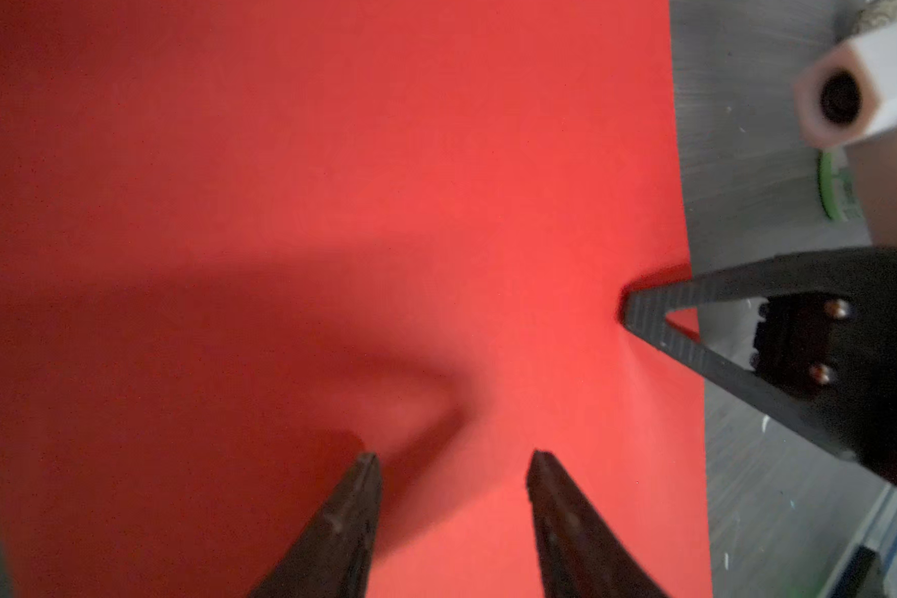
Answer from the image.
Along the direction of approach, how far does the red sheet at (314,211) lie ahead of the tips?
0.9 inches.
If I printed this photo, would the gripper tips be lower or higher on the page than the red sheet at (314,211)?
Lower.
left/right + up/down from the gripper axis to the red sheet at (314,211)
Left: 1.3 inches, up: 2.5 inches.
